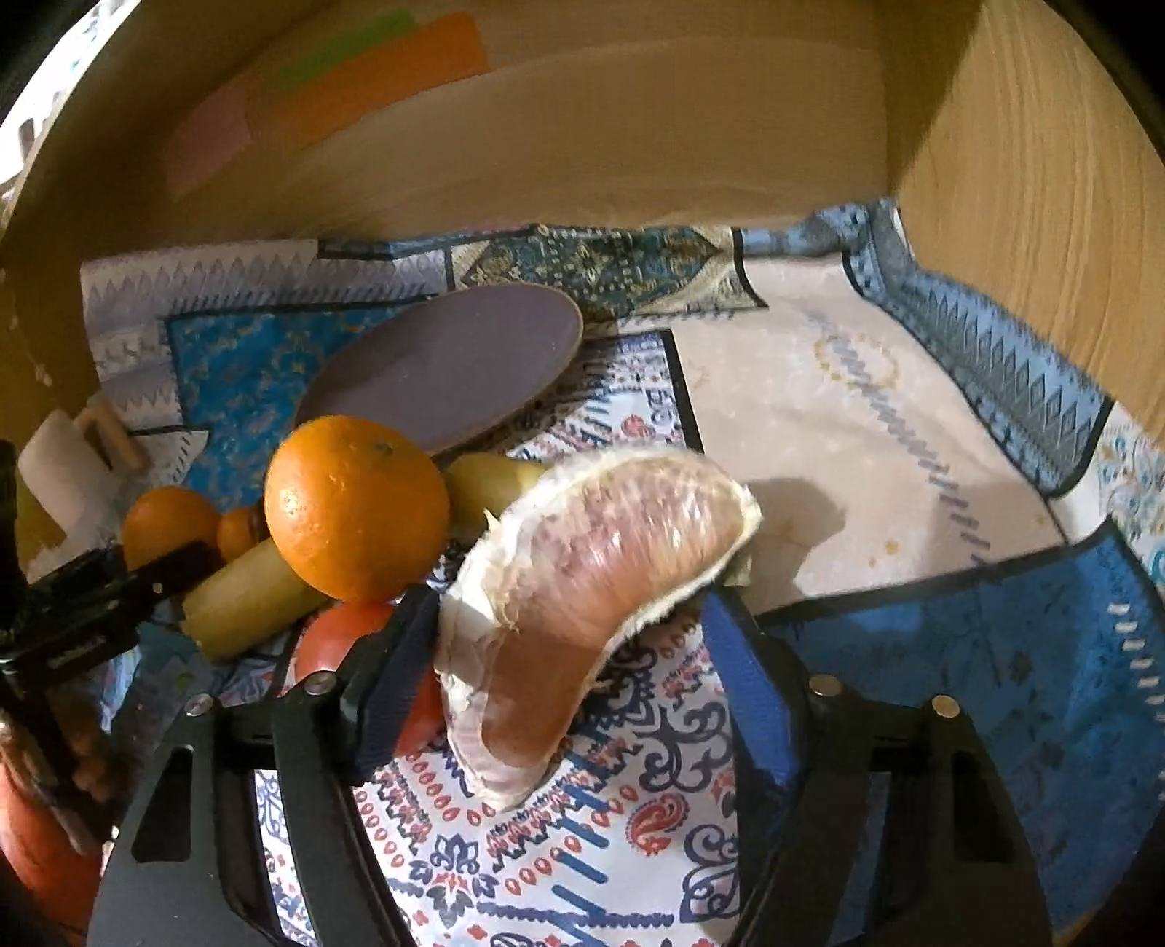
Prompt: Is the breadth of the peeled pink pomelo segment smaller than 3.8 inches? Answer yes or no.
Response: yes

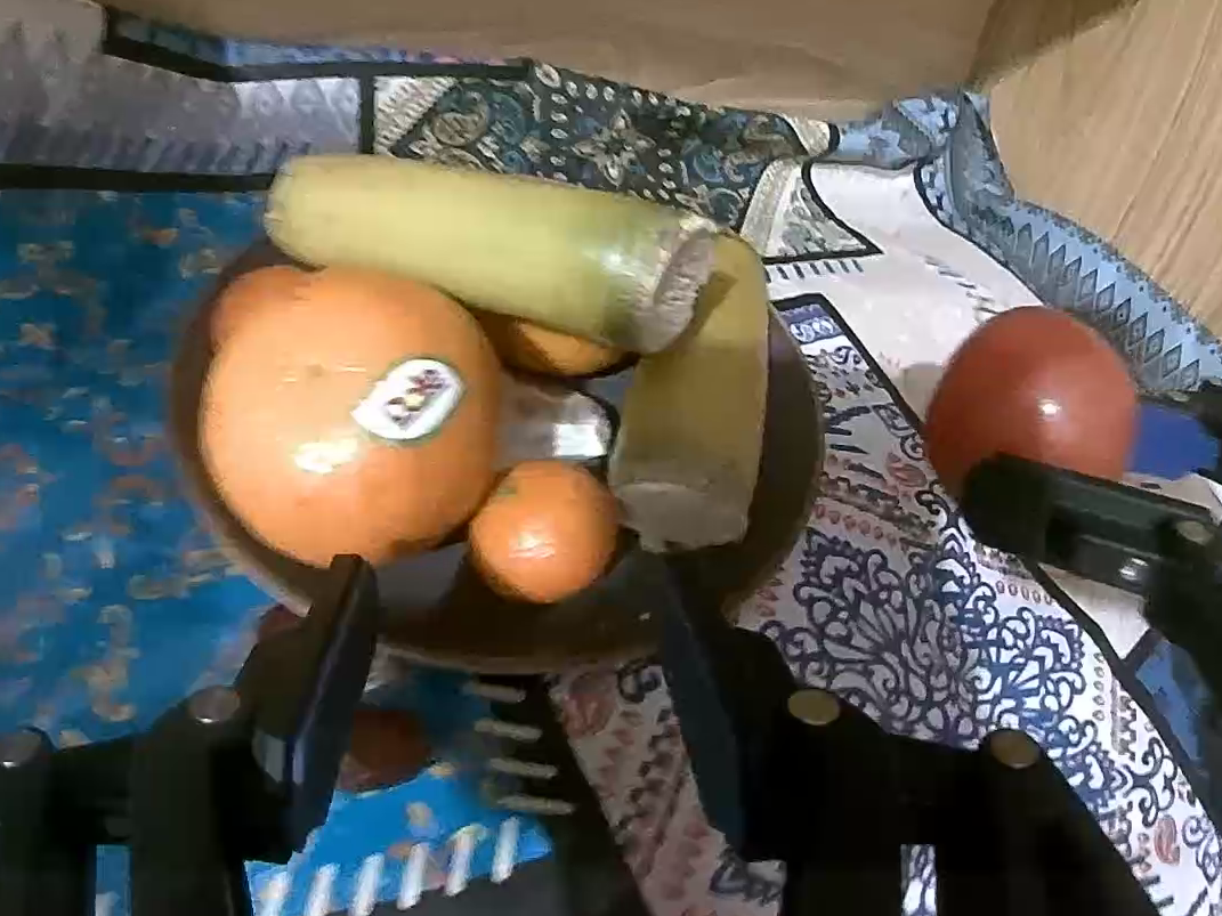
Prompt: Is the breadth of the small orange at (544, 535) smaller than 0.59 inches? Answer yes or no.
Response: no

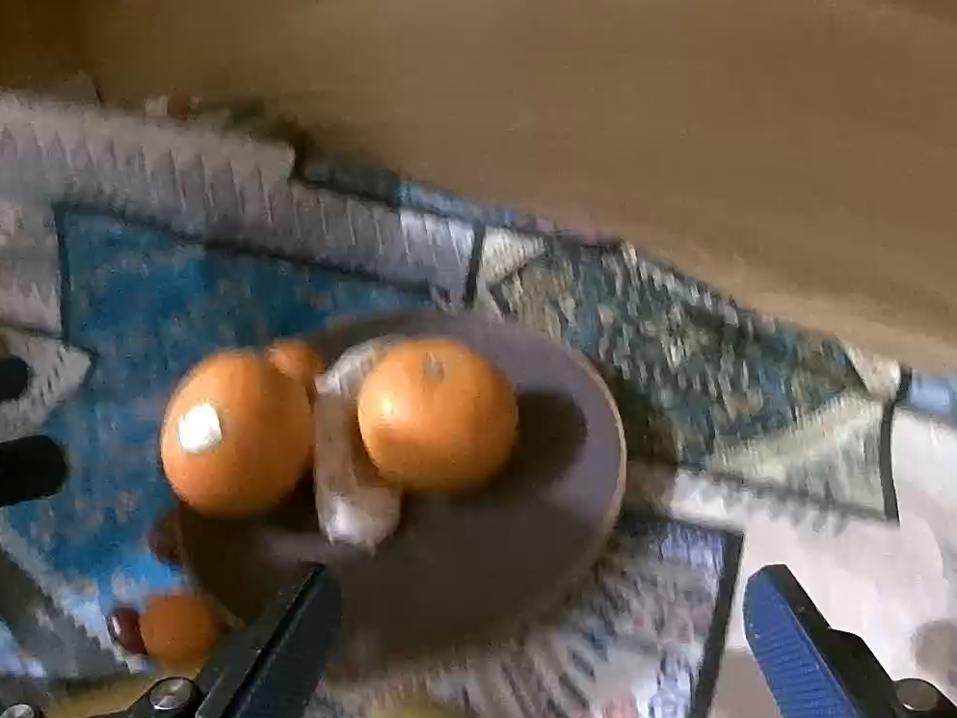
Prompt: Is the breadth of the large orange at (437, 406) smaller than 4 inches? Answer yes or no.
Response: yes

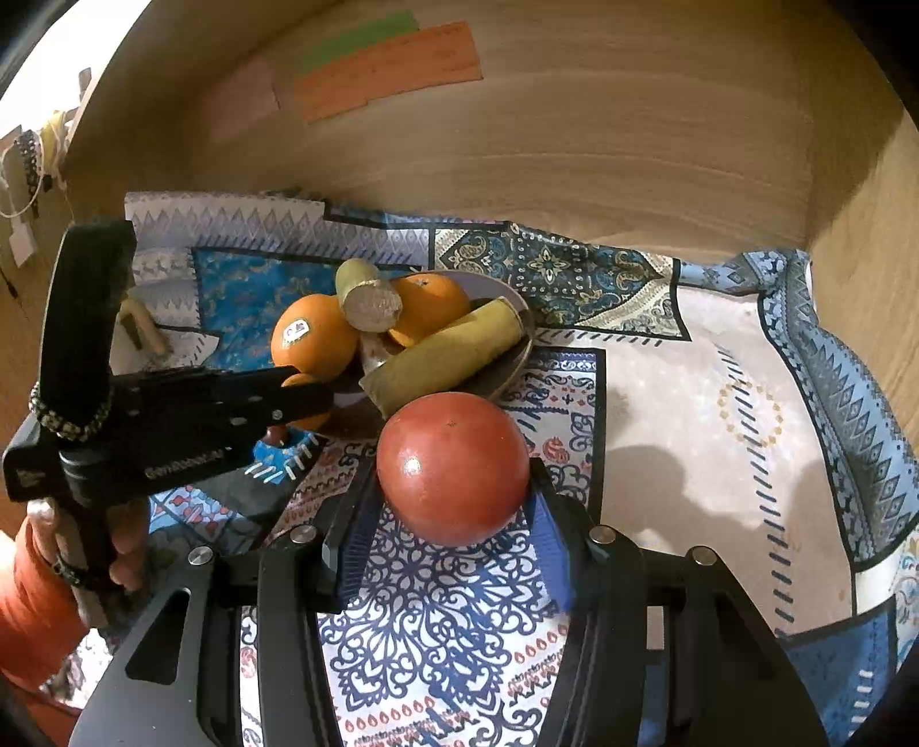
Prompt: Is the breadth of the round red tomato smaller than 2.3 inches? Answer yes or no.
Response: yes

